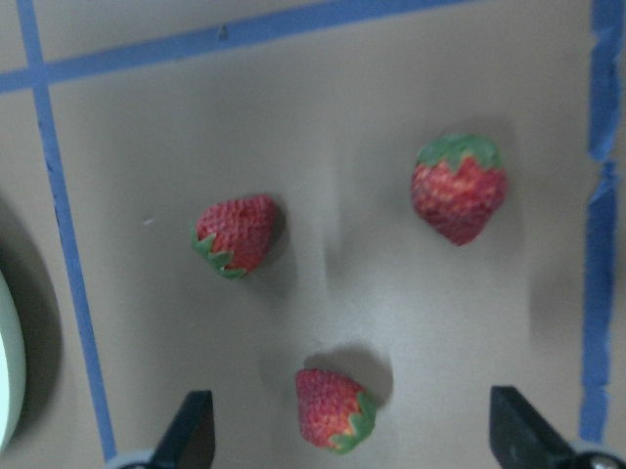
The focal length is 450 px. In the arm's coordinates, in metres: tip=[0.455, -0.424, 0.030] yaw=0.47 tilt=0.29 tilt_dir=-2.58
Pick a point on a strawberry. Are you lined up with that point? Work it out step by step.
Strawberry: pixel (460, 178)
Going straight down, the gripper lands at: (368, 358)
Offset right in the image ≈ 0.037 m
Offset up in the image ≈ 0.077 m
Image right, in the arm's axes = (cos(yaw), sin(yaw)) = (cos(0.47), sin(0.47)) = (0.892, 0.453)
Image up, in the arm's axes = (-sin(yaw), cos(yaw)) = (-0.453, 0.892)
Move = offset right · image right + offset up · image up = 0.037 · (0.892, 0.453) + 0.077 · (-0.453, 0.892) = (-0.002, 0.085) m
Target = tip + move = (0.455, -0.424) + (-0.002, 0.085) = (0.453, -0.339) m
Length of the move = √((-0.002)² + 0.085²) = 0.085 m
Lined up (within 0.02 m)? 0.085 ≥ 0.02, so no
